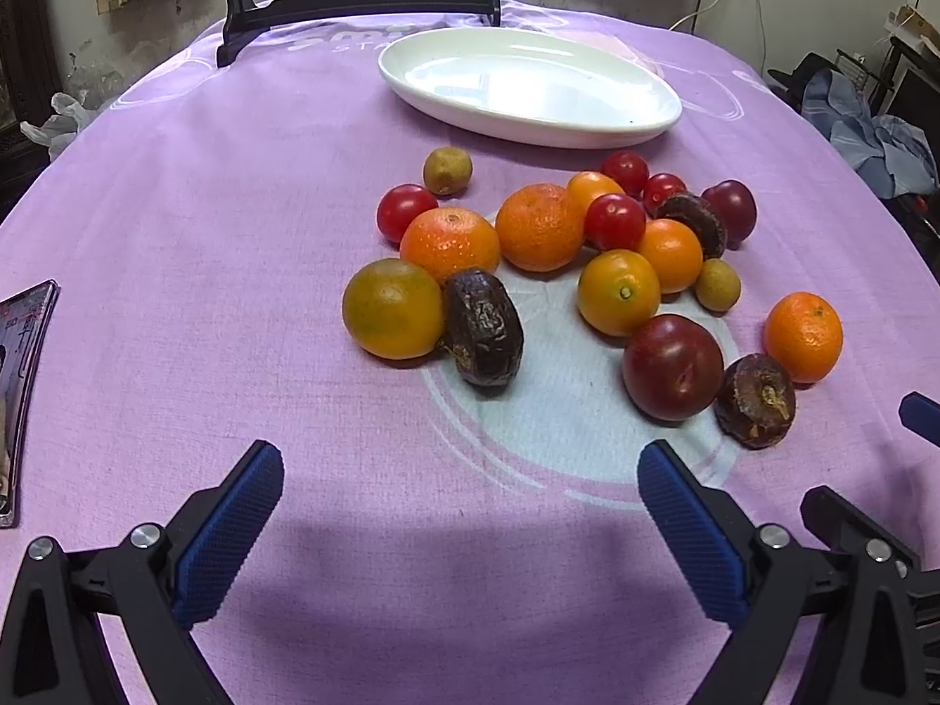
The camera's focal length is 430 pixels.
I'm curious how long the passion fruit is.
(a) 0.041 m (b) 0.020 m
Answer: (a) 0.041 m
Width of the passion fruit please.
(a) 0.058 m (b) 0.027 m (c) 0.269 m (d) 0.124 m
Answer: (b) 0.027 m
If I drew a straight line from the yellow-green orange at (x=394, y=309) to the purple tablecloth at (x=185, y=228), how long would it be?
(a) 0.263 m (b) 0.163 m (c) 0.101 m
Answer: (b) 0.163 m
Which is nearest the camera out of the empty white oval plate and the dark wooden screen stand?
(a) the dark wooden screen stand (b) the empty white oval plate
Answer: (b) the empty white oval plate
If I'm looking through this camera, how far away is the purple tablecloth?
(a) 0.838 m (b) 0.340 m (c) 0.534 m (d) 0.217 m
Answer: (d) 0.217 m
